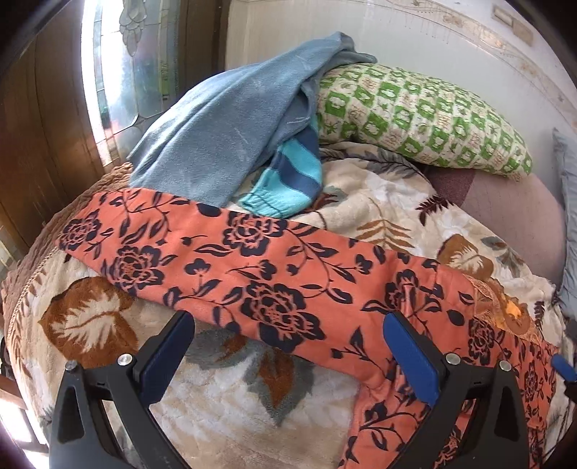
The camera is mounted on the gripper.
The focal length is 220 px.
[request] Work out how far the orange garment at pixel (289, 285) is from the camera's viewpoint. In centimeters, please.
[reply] around 21.2 centimeters
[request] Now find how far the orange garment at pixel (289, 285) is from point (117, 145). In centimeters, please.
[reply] around 75.7 centimeters
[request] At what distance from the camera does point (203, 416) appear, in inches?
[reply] around 4.8 inches
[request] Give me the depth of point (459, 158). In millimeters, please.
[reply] around 299 millimeters
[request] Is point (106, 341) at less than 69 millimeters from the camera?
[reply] no
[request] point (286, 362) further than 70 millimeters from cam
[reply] yes
